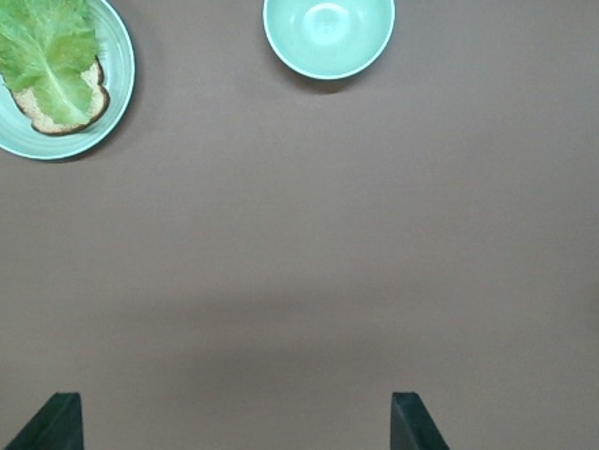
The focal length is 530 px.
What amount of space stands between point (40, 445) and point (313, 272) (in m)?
0.500

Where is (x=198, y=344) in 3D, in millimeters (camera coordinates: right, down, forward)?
(-119, 139, 617)

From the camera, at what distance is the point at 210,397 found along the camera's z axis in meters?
0.624

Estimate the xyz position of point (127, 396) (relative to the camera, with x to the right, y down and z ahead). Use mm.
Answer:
(-204, 202, 619)

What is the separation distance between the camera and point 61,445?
0.442 feet

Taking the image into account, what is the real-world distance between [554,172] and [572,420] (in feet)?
0.970

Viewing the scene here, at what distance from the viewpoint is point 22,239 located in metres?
0.595

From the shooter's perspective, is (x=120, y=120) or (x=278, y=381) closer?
(x=120, y=120)

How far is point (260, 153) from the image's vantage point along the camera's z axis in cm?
59.9

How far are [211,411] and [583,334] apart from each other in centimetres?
44.7

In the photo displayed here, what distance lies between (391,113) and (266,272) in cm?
23.1

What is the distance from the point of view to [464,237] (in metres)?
0.621

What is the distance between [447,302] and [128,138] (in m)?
0.414

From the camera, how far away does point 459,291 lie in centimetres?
62.7

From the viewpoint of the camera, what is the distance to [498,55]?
0.603 meters

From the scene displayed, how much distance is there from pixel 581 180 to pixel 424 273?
211 mm

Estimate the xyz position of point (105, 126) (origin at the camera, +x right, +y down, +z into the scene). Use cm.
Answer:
(-21.6, -11.0, 57.2)

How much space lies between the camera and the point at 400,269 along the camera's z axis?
621 mm

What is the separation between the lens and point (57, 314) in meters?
0.605

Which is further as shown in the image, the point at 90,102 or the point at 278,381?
the point at 278,381
